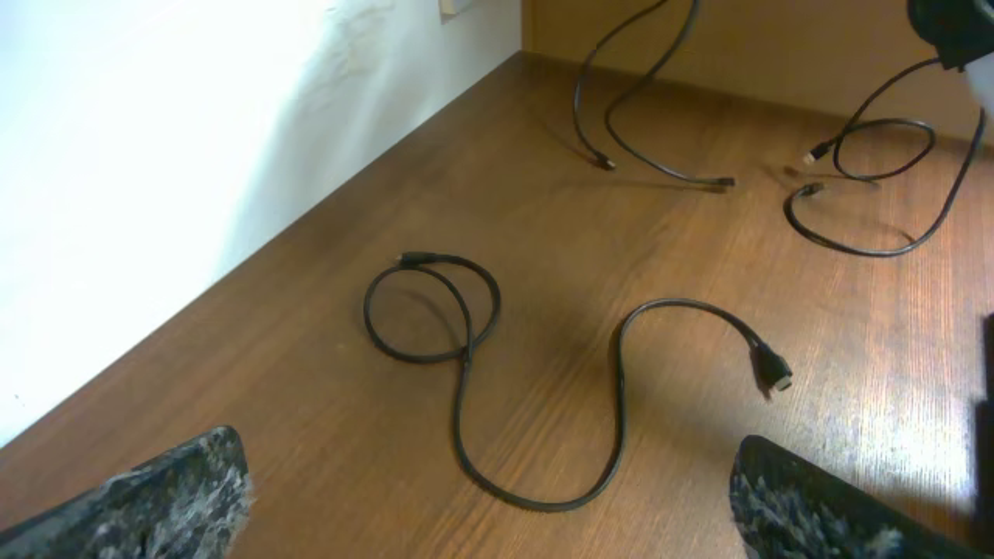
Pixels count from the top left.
How far are you from the small plug at <774, 373>? Measure from the fingertips. Answer in centimetres.

44.8 centimetres.

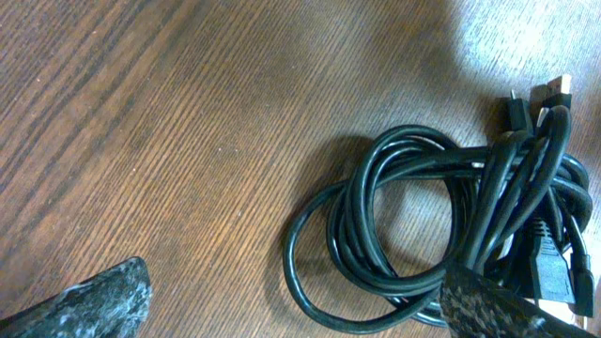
How far are you from the small plug at <518, 106>? Measure from the fingertips. Answer in centimetres.

16.8 centimetres.

